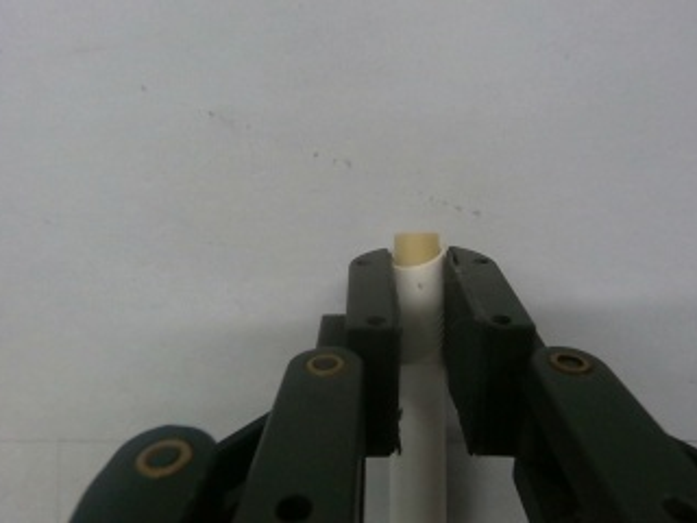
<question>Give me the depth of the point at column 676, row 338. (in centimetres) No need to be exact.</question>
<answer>Approximately 11 cm.</answer>
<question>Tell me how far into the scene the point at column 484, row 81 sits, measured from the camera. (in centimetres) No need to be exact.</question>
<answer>Approximately 12 cm.</answer>
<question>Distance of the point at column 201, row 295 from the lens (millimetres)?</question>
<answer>Approximately 129 mm.</answer>
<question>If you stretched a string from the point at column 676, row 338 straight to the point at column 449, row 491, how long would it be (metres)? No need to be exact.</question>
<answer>Approximately 0.06 m.</answer>
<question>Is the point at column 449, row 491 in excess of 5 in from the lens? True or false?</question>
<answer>False.</answer>
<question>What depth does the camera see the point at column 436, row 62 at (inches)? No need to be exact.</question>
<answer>Approximately 5 in.</answer>
